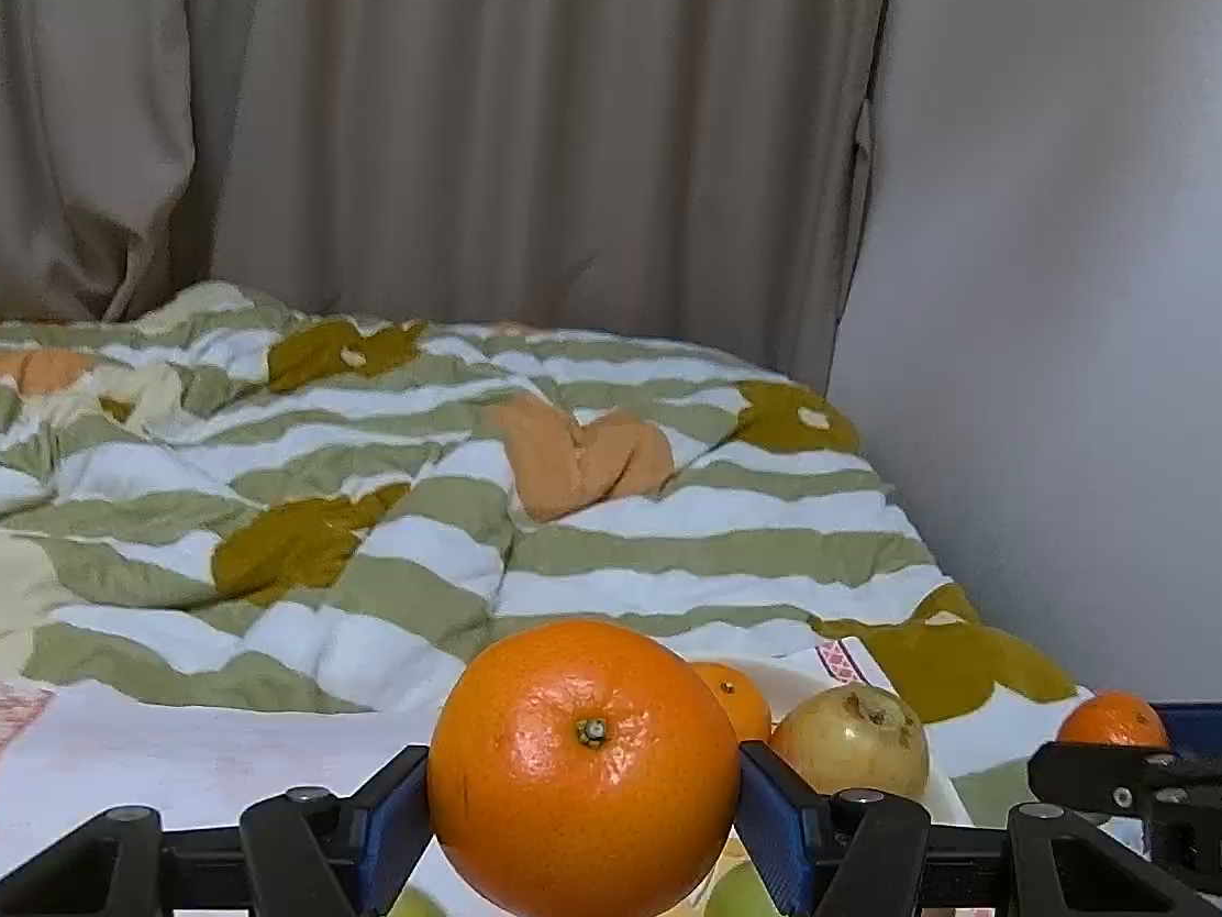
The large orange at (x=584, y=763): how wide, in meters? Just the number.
0.052
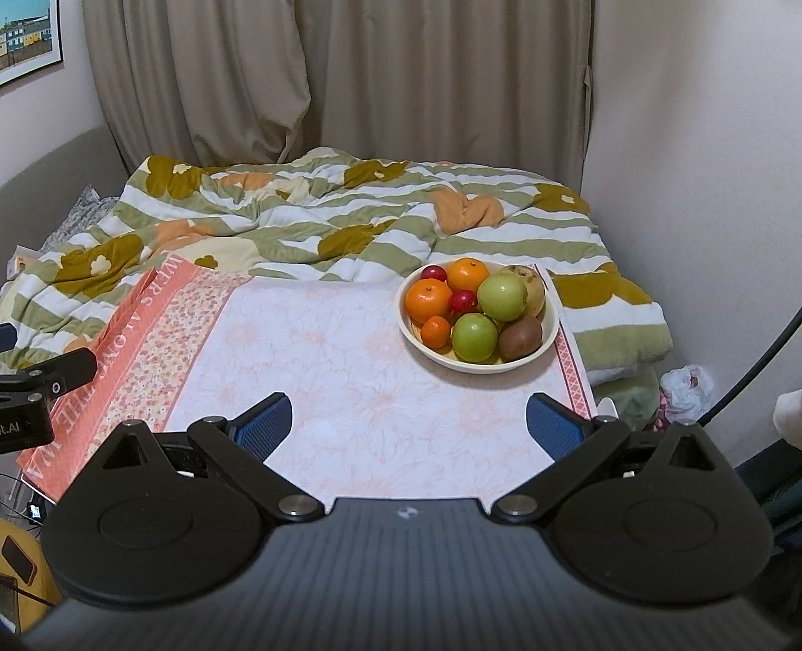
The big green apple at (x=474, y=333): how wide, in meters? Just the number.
0.050
